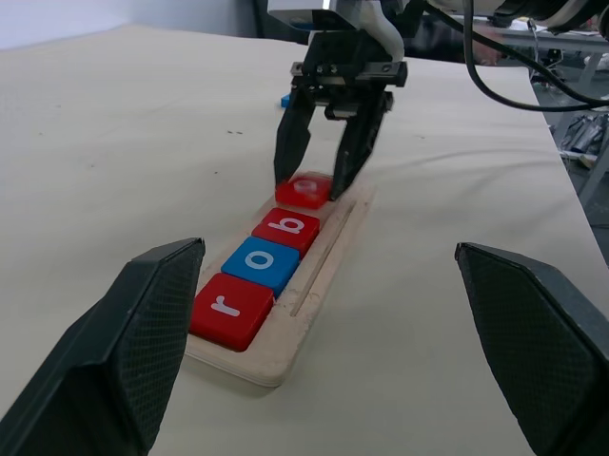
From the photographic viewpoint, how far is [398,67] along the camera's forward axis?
0.705 ft

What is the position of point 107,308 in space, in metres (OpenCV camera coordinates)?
(-0.034, 0.013, 0.064)

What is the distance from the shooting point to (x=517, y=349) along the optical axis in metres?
0.075

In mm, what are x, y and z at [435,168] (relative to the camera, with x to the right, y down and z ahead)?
(112, -54, 321)

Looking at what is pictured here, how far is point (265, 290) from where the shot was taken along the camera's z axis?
0.173 meters

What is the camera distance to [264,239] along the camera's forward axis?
0.672 feet

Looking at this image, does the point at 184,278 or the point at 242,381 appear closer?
the point at 184,278

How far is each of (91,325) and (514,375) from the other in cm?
8.1

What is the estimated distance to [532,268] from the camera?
7.5cm

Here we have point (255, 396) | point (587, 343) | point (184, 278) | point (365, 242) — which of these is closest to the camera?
point (587, 343)

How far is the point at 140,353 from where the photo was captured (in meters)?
0.065

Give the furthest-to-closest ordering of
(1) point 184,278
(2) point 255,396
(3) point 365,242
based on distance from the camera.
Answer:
1. (3) point 365,242
2. (2) point 255,396
3. (1) point 184,278

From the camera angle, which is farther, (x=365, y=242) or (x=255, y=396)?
(x=365, y=242)

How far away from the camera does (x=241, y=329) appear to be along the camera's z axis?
0.154 meters

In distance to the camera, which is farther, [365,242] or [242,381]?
[365,242]

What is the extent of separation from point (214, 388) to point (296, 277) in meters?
0.063

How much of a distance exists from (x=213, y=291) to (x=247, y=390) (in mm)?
46

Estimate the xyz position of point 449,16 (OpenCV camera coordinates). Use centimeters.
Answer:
(10.2, -15.2, 26.1)

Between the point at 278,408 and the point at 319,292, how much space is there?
0.056 m

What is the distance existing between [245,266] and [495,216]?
18.4 cm

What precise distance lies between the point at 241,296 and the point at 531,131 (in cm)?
38.7

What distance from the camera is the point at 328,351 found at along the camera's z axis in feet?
0.549

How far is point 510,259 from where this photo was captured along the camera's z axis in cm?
8.0
